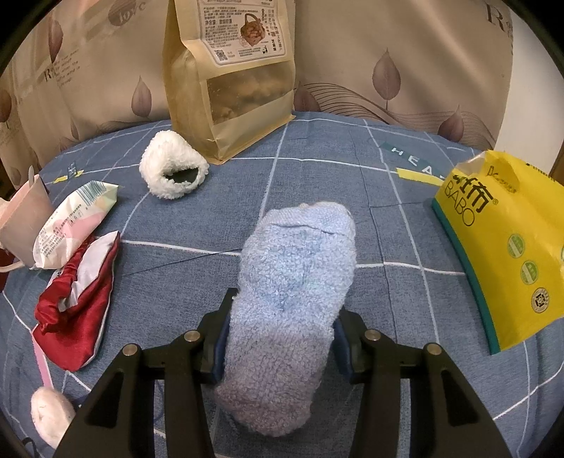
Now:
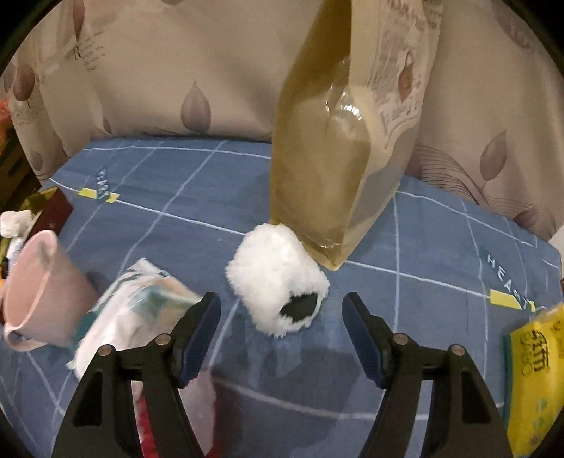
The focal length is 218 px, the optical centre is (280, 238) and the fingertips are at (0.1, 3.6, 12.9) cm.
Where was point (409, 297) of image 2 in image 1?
[288, 170]
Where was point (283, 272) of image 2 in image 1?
[163, 146]
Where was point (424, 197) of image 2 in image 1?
[318, 119]
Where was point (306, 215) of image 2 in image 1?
[191, 127]
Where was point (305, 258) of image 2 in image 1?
[183, 144]
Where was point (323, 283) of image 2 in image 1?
[201, 161]
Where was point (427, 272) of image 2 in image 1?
[309, 156]
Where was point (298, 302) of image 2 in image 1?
[183, 175]
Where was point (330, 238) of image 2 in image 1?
[208, 138]
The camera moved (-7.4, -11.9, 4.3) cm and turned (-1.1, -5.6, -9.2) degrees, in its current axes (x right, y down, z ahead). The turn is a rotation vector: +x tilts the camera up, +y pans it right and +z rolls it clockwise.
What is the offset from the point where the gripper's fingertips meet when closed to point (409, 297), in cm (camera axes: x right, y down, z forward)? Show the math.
Same point in image 1: (288, 170)
Lens distortion: too large to triangulate
Estimated depth ≈ 16.0 cm
Right of the camera ≈ 11.2 cm
Down from the camera ≈ 5.1 cm
Offset = (right, down, depth) - fingertips = (11.2, 5.1, 16.0) - (0.1, 3.6, 12.9) = (11.1, 1.5, 3.1) cm
If I closed now, would that point be between the fingertips? no
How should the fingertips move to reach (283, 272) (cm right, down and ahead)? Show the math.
Same point in image 1: (163, 146)
Lens distortion: too large to triangulate
Estimated depth ≈ 12.9 cm
Right of the camera = (x - centre x) × depth / focal length = (283 - 280) × 12.9 / 218 = 0.2 cm
Down from the camera = (y - centre y) × depth / focal length = (272 - 238) × 12.9 / 218 = 2.0 cm
Offset = (right, down, depth) - fingertips = (0.2, 2.0, 12.9) - (0.1, 3.6, 12.9) = (0.1, -1.6, 0.0) cm
If I closed now, would that point be between the fingertips? maybe
